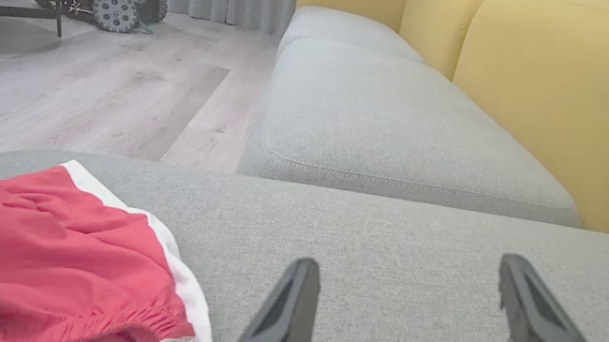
I wonder if the spot at <61, 123> is further away from the camera than the spot at <565, 288>. -> Yes
From the spot at <565, 288>, how far is the spot at <422, 213> in cm? Digits only. -> 16.3
Does the spot at <279, 319> appear closer to the camera than the spot at <294, 61> in this picture? -> Yes
What's the depth of the spot at <402, 327> in this frame in cm? Digits only. -> 29.4
